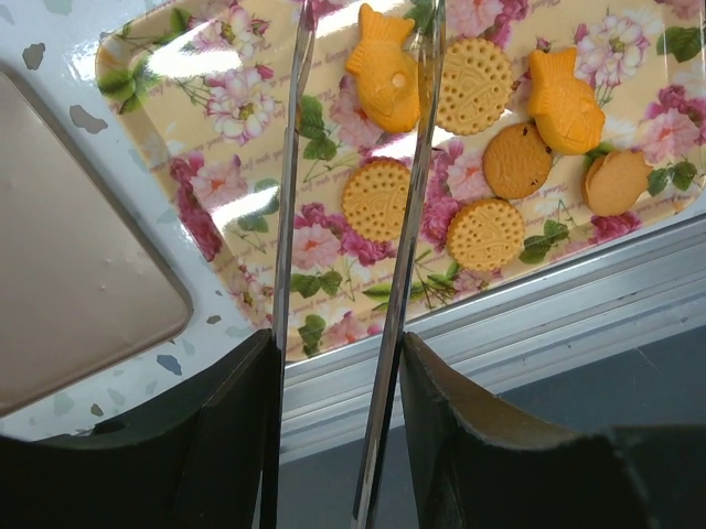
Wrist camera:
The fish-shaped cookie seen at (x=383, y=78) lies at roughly 21.5 cm from the camera.
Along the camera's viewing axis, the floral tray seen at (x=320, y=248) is 27.1 cm out.
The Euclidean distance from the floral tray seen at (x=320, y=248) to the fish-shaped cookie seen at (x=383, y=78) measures 10.6 cm.
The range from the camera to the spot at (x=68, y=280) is 26.9 cm.
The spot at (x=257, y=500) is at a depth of 11.7 cm.
